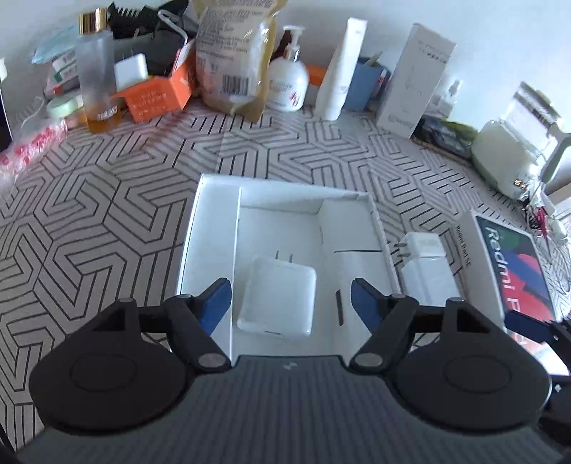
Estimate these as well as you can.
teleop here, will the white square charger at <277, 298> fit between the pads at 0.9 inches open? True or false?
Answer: false
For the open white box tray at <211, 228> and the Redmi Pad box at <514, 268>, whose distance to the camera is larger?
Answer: the Redmi Pad box
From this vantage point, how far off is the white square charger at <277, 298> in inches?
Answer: 7.1 inches
